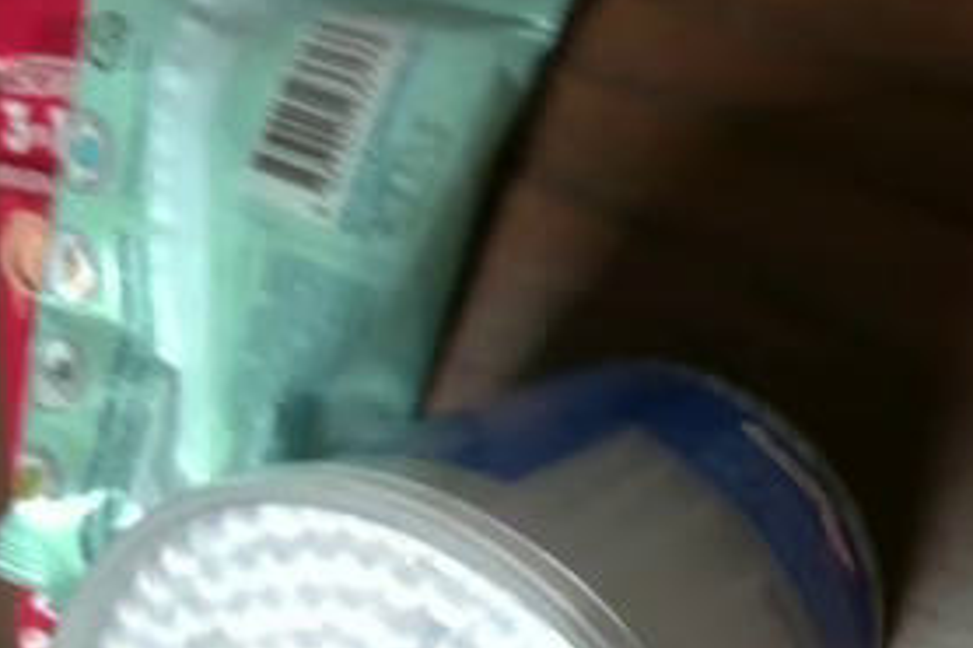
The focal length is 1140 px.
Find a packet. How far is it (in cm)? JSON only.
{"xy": [302, 99], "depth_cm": 15.9}
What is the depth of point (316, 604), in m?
0.107
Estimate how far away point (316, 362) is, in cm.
17.5
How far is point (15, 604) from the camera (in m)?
0.251
